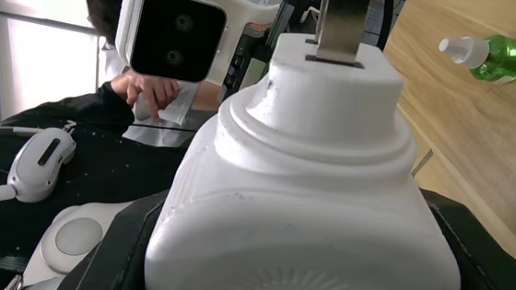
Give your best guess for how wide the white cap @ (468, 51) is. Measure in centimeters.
2.5 cm

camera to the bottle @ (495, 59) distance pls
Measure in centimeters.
34.5 cm

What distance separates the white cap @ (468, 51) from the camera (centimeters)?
34.8 cm

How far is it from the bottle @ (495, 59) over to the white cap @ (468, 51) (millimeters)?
27 mm

